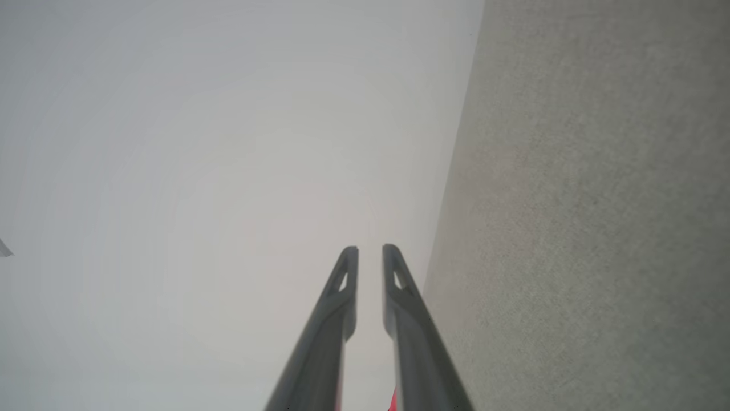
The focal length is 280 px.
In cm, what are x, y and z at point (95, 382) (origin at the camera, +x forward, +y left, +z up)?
(70.7, 71.8, -47.3)

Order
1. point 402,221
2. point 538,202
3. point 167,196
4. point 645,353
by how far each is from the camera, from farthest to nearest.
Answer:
1. point 402,221
2. point 167,196
3. point 538,202
4. point 645,353

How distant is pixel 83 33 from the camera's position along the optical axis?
1.390 ft

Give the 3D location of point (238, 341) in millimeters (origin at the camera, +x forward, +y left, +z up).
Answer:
(723, 326, -352)

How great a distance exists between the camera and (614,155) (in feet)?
0.44

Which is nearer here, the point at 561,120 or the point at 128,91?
the point at 561,120

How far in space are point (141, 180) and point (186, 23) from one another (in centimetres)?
29.7

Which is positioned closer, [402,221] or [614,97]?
[614,97]

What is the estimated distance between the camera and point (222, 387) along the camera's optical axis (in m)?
0.79

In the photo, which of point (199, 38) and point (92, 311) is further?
point (92, 311)

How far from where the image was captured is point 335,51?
19.08 inches

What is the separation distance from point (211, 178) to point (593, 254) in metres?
0.58

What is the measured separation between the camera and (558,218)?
0.17m

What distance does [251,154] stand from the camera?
1.832 feet

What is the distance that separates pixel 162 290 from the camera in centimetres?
66.8

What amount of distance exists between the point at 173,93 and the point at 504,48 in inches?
20.16

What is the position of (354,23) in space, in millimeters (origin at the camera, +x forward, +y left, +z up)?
(465, 16, 305)

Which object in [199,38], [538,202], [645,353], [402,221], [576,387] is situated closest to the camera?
[645,353]

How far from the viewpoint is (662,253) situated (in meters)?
0.11

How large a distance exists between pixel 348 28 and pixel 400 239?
450 millimetres

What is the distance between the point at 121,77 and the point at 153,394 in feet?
2.71

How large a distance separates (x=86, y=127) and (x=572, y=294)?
0.72 m

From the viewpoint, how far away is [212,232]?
0.58 metres
